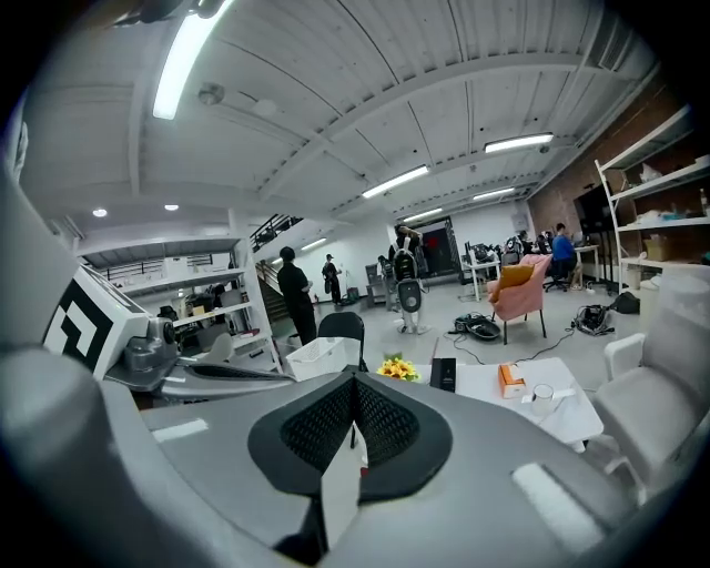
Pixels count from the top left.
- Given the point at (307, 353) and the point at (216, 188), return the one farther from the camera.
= point at (216, 188)
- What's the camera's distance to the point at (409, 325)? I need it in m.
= 2.47
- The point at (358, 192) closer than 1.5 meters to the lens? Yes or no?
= no
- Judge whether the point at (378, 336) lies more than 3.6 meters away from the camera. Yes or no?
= no
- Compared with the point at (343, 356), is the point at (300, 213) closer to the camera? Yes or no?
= no
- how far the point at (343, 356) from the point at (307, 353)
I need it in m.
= 0.26
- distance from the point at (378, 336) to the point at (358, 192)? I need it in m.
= 3.07
